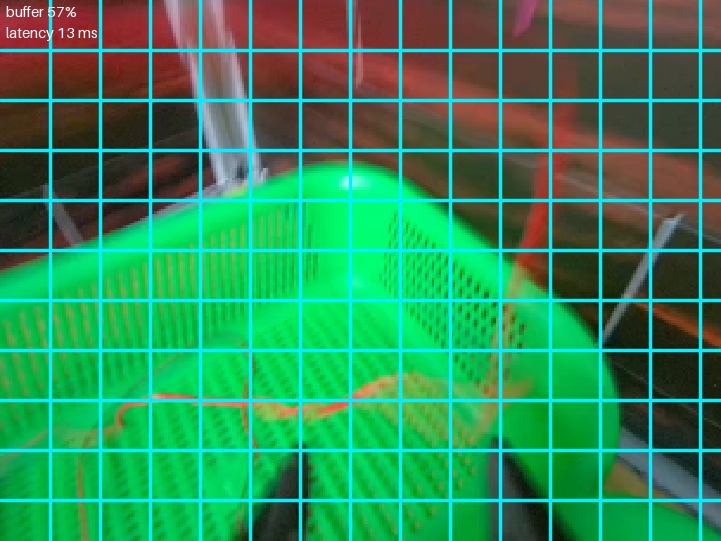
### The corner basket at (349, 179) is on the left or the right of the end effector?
left

